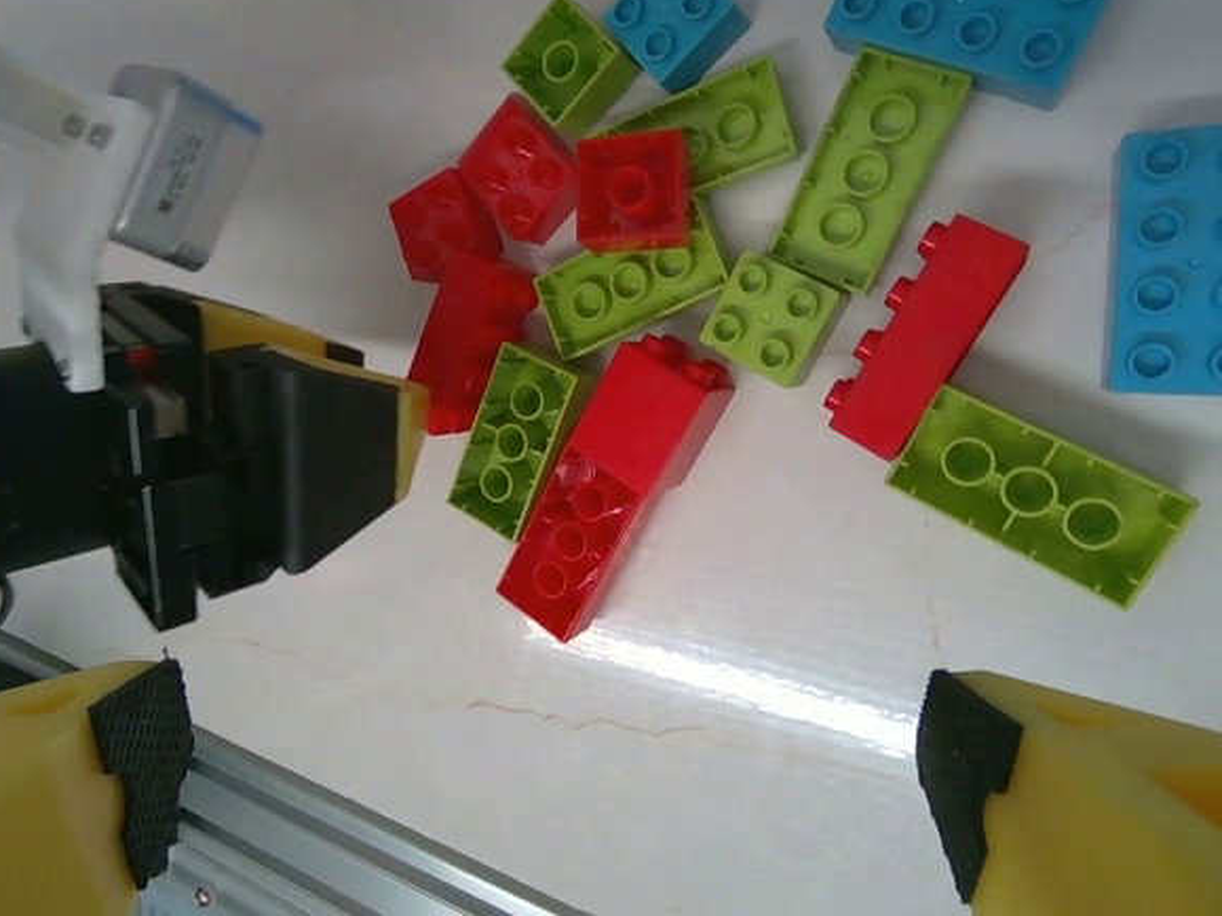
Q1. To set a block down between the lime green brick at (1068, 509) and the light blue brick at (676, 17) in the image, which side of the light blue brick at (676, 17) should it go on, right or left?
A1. right

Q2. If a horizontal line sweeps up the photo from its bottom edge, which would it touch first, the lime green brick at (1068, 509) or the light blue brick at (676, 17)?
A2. the lime green brick

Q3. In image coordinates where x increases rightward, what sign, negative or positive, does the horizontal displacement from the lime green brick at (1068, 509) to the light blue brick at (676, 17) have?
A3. negative

